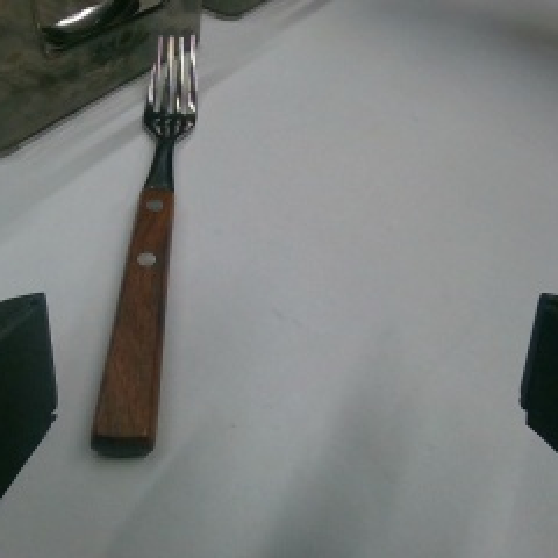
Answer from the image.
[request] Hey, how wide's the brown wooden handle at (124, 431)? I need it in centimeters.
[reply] 1.4 centimeters.
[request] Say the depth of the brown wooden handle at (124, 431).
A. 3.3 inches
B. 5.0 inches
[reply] B
